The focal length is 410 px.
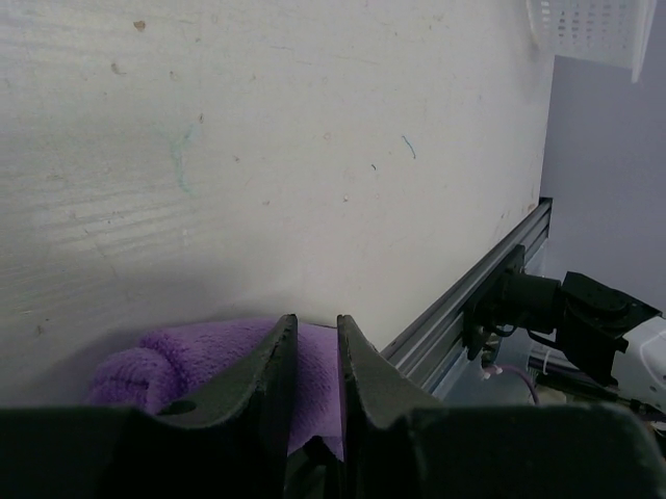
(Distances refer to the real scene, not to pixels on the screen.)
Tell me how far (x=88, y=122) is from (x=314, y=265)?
117mm

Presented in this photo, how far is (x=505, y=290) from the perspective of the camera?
17.95 inches

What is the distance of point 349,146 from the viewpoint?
0.21m

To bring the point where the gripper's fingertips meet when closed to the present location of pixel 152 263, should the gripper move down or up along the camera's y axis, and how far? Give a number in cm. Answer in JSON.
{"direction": "up", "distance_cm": 2.1}

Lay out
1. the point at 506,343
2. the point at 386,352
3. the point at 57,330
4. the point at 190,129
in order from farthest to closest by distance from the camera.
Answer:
the point at 506,343 > the point at 386,352 > the point at 190,129 > the point at 57,330

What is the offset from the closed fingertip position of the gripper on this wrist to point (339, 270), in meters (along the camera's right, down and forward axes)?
(0.008, -0.015, 0.075)

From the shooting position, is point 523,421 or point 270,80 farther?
point 270,80

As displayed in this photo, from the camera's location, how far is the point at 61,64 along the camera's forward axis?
105mm

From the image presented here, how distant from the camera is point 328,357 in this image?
147 millimetres

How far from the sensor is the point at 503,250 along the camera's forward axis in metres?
0.49

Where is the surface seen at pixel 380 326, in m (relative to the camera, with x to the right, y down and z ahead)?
(0.027, 0.050, 0.275)

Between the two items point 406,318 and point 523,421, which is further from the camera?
point 406,318

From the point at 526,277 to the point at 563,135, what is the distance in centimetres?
31.3

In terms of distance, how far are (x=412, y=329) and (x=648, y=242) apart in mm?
531

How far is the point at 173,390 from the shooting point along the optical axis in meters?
0.11

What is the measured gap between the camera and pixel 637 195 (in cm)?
61.4

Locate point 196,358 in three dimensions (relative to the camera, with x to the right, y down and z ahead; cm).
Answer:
(-4.2, 3.1, 11.8)

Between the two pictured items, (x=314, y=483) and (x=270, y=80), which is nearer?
(x=270, y=80)

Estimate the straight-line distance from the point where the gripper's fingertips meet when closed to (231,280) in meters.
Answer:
0.04

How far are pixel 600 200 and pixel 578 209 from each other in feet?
0.12

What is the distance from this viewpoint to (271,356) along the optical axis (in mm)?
101

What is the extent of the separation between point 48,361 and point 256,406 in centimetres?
7.9

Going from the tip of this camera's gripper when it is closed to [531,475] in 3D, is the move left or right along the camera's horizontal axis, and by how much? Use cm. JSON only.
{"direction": "right", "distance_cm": 2.3}

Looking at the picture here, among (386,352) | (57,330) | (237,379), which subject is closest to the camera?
(237,379)

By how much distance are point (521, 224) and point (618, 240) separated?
208mm

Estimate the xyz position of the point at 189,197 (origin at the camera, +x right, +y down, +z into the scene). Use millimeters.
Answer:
(-52, -20, 142)

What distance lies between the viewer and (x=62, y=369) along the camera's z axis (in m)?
0.12
